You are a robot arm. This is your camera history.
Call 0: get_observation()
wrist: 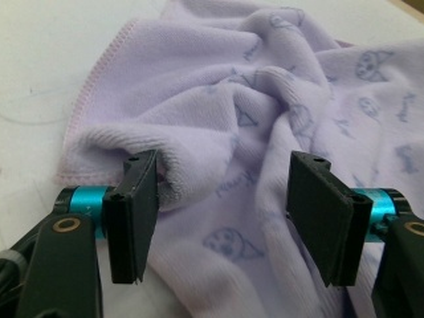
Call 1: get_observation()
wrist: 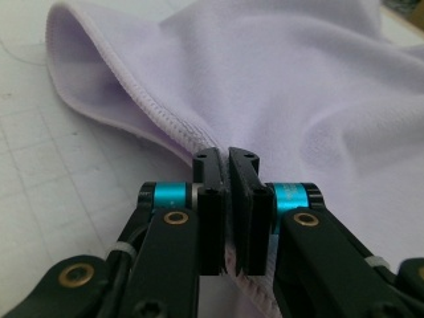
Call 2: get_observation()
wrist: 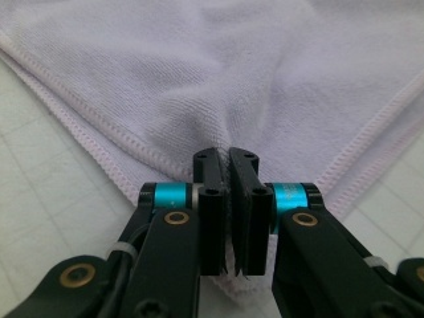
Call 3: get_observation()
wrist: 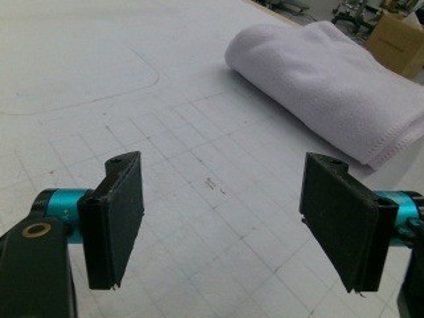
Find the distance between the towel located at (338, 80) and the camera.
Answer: 0.251 m.
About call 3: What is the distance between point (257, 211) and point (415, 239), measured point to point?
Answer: 0.112 m.
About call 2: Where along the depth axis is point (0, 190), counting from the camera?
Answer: 0.104 m.
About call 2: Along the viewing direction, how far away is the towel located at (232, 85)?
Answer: 0.120 m.
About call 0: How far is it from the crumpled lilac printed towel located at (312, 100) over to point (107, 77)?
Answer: 0.113 m.
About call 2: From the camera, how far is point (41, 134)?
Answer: 0.120 m.
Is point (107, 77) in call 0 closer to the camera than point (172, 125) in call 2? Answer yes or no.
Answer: No.
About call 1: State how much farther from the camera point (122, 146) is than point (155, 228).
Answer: 0.086 m.
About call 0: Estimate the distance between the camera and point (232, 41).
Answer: 0.190 m.
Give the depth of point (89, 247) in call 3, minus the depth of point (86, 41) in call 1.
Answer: -0.093 m.
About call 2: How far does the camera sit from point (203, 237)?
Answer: 0.078 m.
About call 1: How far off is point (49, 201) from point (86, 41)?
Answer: 0.095 m.
